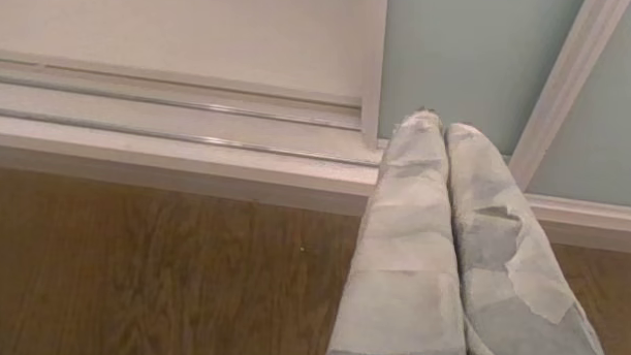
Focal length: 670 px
Prompt: How far apart, point to point, are the spot at pixel (139,166) and the spot at pixel (274,163)? Report lengths in cm.
Response: ~15.5 cm

Prompt: Estimate how far from the lens the spot at pixel (274,163) is. Report lengths in cm.
Response: ~71.1 cm

Prompt: Say whether the spot at pixel (196,77) is located less than 200 cm from the camera that shot this.
Response: yes

